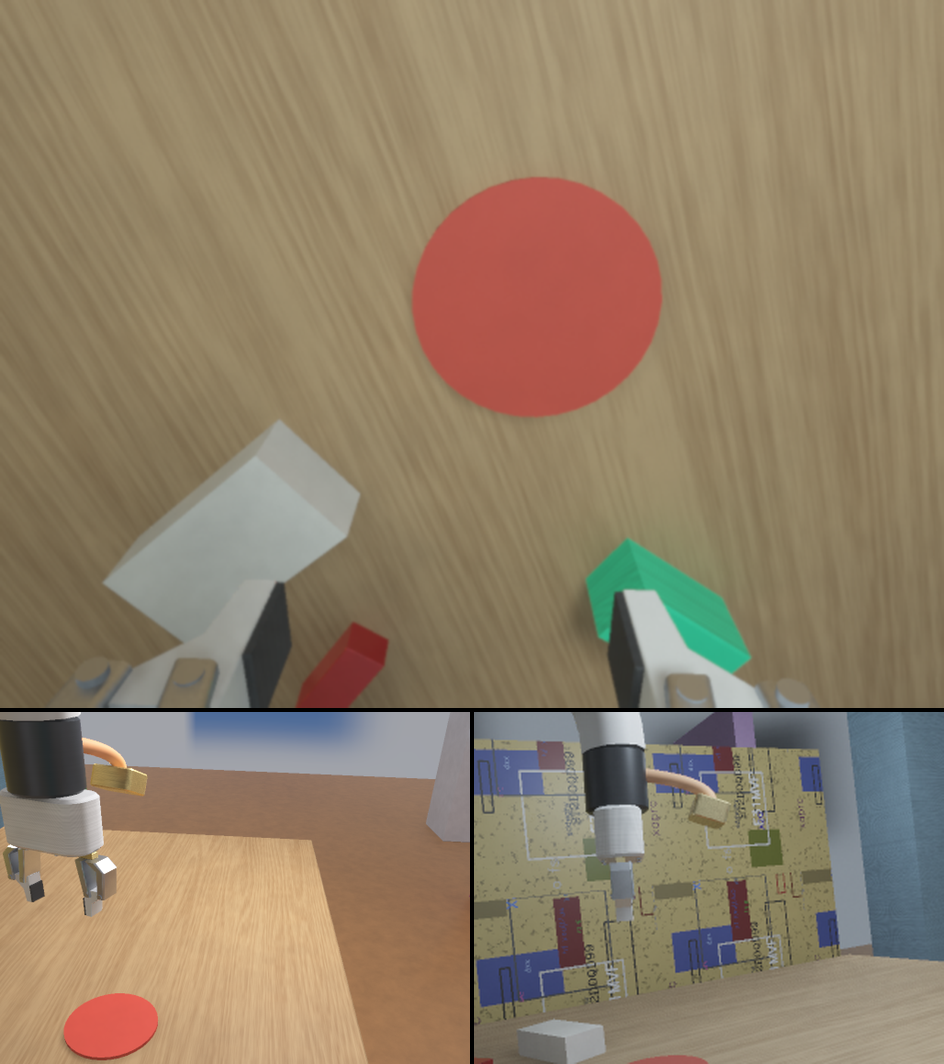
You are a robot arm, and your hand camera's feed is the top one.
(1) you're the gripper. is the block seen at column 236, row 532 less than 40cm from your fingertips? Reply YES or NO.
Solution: YES
